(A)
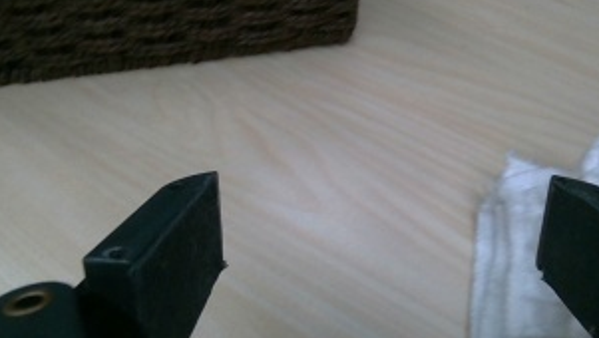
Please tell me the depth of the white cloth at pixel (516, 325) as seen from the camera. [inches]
6.4
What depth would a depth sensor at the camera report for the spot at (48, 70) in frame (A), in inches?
9.2
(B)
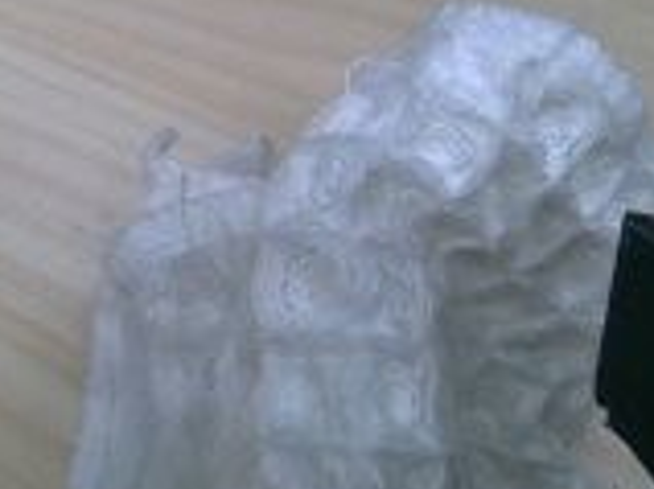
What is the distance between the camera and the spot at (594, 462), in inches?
6.2
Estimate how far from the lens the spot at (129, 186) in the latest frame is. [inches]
6.3
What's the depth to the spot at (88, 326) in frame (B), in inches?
5.8
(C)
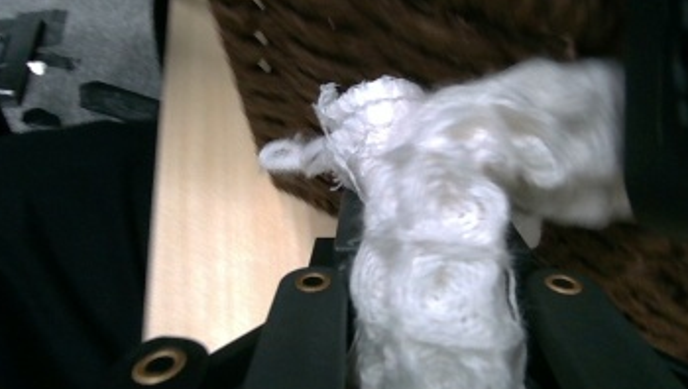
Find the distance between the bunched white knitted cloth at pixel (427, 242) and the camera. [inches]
2.6
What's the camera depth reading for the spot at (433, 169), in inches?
2.7
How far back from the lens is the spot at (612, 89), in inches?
2.2
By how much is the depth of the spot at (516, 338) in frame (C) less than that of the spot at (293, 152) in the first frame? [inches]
6.0
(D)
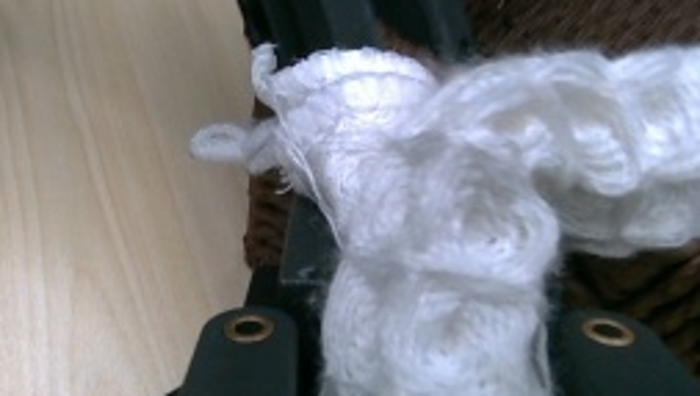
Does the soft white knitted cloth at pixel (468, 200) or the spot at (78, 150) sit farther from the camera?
spot at (78, 150)
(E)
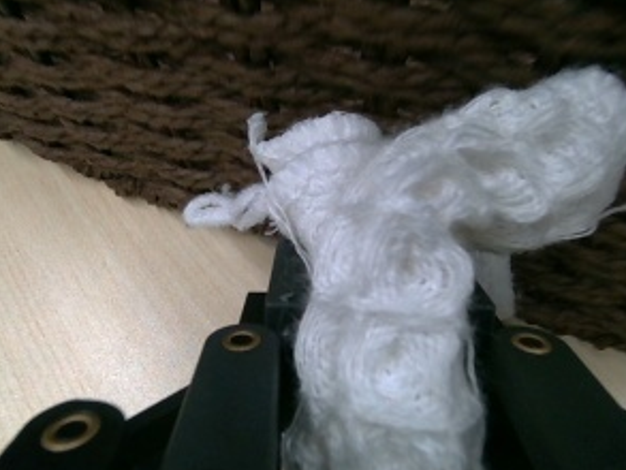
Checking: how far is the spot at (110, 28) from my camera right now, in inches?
3.5
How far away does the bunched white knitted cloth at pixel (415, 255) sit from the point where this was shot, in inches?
2.6
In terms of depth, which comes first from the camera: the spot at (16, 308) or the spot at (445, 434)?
spot at (445, 434)
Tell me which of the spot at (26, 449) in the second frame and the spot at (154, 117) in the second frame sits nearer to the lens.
spot at (26, 449) in the second frame
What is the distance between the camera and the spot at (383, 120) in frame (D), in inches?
3.1
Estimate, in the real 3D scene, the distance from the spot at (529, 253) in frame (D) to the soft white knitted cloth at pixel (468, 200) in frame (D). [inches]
0.3
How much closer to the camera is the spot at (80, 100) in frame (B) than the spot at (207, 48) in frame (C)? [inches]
2.2
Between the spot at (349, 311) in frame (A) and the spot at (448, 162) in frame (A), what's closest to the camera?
spot at (349, 311) in frame (A)
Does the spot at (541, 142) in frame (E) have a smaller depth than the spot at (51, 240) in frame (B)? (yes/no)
Yes
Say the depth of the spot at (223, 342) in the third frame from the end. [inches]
5.8
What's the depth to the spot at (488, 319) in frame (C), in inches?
2.4
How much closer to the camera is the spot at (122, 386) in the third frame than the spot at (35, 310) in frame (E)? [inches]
3.3
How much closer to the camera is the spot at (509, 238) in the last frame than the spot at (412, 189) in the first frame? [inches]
5.2
